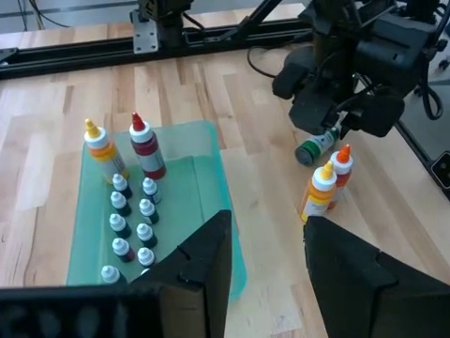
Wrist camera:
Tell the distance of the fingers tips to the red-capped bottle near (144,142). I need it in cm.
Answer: 33.4 cm
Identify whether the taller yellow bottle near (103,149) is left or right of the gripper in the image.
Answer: left
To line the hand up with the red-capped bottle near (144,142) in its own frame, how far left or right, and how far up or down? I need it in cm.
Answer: left by 14.5 cm; down by 4.6 cm
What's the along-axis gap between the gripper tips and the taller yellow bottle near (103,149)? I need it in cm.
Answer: 29.0 cm
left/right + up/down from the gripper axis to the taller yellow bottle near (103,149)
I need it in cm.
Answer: left by 19.8 cm; down by 5.4 cm
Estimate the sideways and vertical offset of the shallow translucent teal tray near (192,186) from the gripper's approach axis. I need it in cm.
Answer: left by 9.0 cm; down by 12.3 cm
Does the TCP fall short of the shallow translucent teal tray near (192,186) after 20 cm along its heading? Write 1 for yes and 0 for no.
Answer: 1
